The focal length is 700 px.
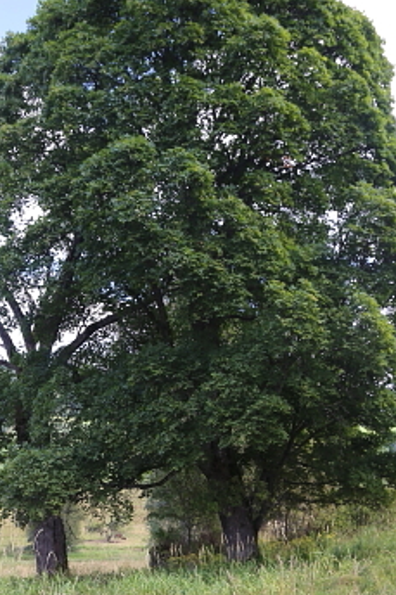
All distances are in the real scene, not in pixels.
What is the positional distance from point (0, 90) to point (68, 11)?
2.06 meters

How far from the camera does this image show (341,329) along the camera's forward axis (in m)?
10.1

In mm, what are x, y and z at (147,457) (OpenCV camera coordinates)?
(-793, 2537, 10943)

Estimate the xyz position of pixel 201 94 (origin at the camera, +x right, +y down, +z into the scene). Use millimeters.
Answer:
(32, -2992, 10729)

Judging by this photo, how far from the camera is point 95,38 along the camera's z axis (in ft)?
38.0

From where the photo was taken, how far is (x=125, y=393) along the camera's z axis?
10887 millimetres

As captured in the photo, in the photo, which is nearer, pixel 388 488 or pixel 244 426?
pixel 244 426

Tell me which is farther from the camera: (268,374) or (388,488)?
(388,488)

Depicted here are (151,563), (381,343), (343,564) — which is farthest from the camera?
(151,563)

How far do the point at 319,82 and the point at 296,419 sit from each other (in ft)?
18.2

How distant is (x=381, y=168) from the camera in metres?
12.0

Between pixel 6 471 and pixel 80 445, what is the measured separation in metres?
1.31

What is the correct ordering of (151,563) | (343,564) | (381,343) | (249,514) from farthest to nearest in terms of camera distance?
1. (151,563)
2. (249,514)
3. (381,343)
4. (343,564)

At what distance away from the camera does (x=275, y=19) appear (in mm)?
11291

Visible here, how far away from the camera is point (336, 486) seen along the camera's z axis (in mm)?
12924

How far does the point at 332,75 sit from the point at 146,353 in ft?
18.8

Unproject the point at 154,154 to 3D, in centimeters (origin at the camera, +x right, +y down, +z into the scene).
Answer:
(-64, -204, 1031)

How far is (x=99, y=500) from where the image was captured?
11503 mm

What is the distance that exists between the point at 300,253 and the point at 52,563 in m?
7.10

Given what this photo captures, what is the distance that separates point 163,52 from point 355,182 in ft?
12.5

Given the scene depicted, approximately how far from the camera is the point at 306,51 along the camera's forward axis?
1150cm

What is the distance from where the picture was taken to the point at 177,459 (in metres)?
10.4
